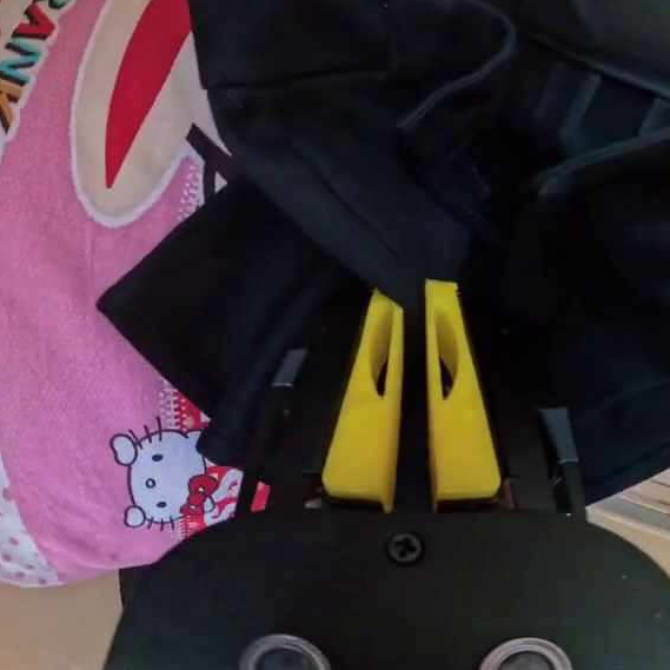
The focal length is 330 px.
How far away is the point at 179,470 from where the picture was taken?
0.21 m

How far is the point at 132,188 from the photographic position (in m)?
0.14

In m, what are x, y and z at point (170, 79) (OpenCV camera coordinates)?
(-0.094, -0.122, 0.130)

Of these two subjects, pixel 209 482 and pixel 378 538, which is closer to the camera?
pixel 378 538

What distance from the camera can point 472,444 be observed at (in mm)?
69

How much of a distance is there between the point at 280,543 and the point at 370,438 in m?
0.03

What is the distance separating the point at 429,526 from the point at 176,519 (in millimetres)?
237

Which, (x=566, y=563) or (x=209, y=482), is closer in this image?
(x=566, y=563)

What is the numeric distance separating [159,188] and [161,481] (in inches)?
6.91

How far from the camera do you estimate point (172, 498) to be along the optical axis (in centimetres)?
21.1

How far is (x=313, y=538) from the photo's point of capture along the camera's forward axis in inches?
2.16

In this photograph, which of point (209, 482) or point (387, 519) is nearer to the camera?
point (387, 519)

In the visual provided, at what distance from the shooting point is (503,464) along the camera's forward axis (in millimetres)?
64

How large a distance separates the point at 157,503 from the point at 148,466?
0.03 metres

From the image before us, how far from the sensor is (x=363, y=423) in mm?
78

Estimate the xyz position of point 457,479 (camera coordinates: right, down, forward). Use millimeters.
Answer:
(24, 31, 64)

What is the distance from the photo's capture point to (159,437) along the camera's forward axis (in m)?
0.19

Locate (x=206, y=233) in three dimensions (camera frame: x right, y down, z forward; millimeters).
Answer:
(-72, -52, 172)

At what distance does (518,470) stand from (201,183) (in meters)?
0.19

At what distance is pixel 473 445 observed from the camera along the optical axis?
6.8cm

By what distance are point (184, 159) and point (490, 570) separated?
20.1 centimetres
